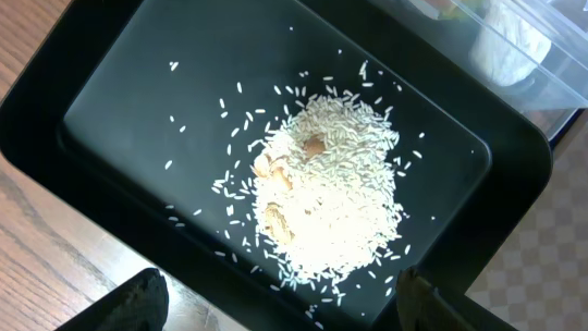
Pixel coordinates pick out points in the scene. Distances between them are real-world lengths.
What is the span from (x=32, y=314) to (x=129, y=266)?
74mm

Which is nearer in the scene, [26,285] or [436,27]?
[436,27]

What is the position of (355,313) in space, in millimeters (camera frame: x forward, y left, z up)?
(241, -41, -100)

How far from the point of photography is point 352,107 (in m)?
0.229

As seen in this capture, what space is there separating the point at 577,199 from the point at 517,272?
0.208ft

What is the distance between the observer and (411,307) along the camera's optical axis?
0.288 feet

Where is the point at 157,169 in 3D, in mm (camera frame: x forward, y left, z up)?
(225, 89, -2)

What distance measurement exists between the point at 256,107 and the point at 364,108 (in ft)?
0.228

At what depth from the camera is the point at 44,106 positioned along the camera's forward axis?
0.203 m

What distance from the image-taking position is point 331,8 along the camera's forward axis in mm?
213

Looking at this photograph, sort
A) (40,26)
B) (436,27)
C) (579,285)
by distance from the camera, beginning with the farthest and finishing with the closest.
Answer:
(579,285), (40,26), (436,27)

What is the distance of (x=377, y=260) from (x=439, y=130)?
0.096 m

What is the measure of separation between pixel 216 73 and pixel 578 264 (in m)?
0.276

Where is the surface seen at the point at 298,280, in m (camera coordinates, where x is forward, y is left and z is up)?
(0.236, -0.003, -0.076)

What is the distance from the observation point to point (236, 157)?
0.227 m

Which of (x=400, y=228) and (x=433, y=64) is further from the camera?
(x=400, y=228)

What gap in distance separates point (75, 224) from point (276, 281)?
0.138 meters

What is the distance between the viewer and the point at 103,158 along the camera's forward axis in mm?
223

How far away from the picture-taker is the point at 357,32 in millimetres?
218

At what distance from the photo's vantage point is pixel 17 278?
0.748ft

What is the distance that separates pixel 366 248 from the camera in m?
0.236

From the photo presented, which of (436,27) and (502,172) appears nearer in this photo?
(436,27)

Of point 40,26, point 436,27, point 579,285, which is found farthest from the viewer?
point 579,285
